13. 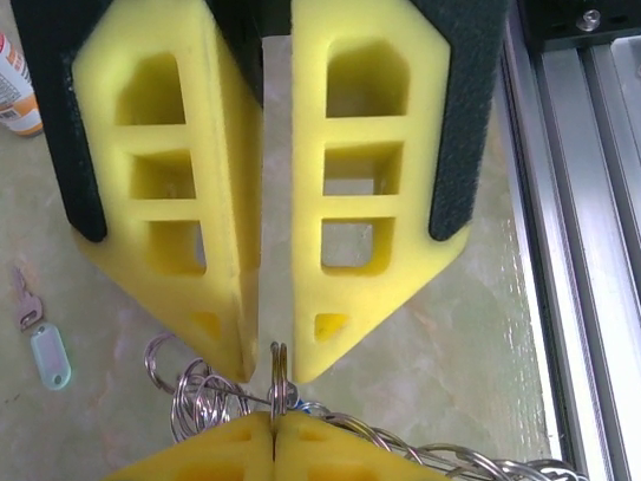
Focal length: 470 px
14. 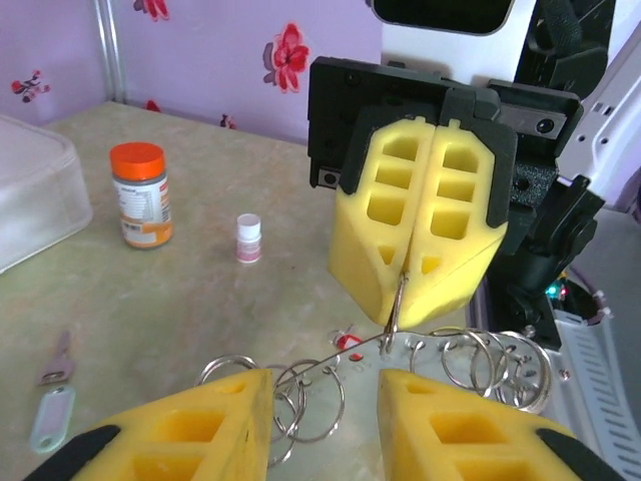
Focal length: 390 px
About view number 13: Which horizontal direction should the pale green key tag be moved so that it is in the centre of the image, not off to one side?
right
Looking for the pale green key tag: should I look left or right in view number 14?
left
